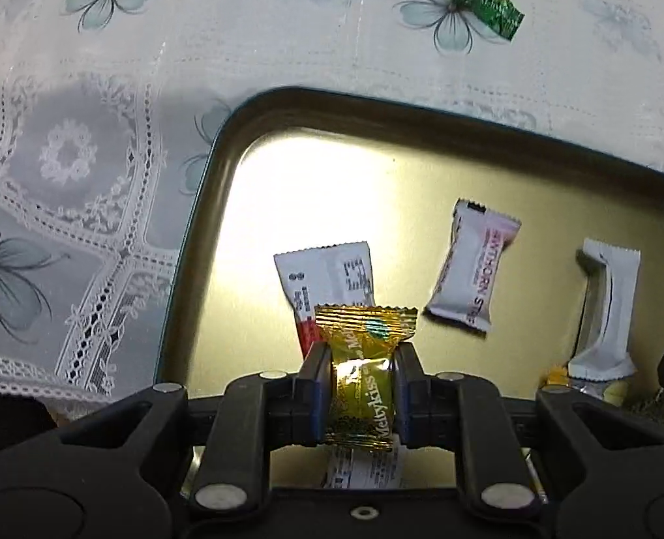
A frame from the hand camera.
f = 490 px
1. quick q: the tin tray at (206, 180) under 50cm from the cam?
Yes.
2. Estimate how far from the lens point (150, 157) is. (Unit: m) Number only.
0.285
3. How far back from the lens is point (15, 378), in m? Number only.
0.169
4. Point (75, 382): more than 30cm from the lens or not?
No.
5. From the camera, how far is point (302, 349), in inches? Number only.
9.2
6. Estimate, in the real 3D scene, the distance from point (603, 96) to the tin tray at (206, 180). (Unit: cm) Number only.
26.9
